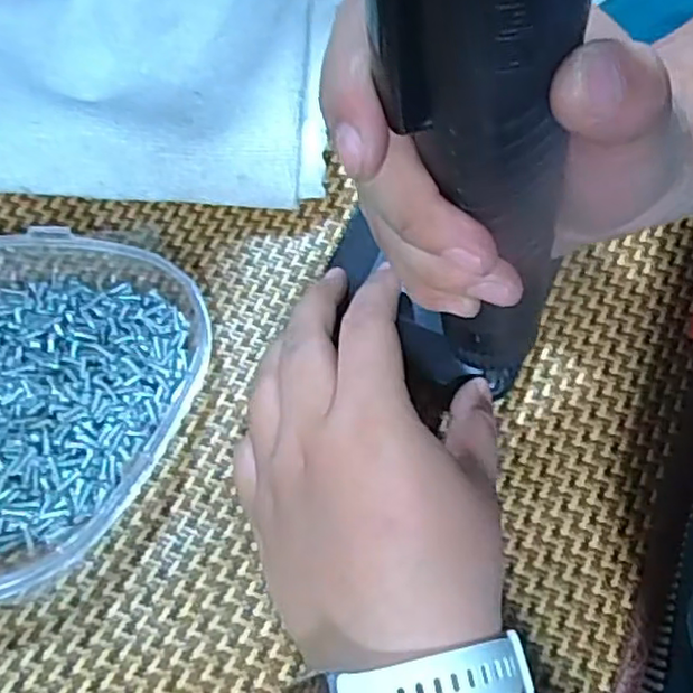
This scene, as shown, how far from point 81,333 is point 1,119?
10.1cm

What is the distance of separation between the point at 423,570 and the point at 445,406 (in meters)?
0.097

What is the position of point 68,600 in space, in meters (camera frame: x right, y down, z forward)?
(-0.098, 0.090, 0.287)

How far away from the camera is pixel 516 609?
276 millimetres

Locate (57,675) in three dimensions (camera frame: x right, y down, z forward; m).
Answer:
(-0.096, 0.110, 0.273)

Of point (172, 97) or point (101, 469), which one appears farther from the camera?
point (172, 97)

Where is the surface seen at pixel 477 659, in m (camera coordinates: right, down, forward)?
(0.037, 0.088, 0.217)

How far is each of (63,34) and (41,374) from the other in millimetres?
158

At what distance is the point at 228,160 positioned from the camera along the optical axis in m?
0.331

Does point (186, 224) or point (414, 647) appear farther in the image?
point (186, 224)

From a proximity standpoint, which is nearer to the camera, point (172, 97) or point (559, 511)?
point (559, 511)

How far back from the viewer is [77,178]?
1.134ft

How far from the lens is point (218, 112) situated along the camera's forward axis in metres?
0.339

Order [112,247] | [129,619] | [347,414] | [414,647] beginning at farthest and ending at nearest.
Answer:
1. [112,247]
2. [129,619]
3. [347,414]
4. [414,647]

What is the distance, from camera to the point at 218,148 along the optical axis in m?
0.331

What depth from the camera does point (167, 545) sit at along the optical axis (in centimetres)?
29.4

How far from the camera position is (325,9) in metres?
0.365

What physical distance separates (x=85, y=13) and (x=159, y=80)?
4.5 cm

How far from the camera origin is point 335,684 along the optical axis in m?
0.214

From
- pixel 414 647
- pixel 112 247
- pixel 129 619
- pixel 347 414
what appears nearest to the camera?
pixel 414 647

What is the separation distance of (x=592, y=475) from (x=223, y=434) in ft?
0.485

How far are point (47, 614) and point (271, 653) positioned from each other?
0.081 m

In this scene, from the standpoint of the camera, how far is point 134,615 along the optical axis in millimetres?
282
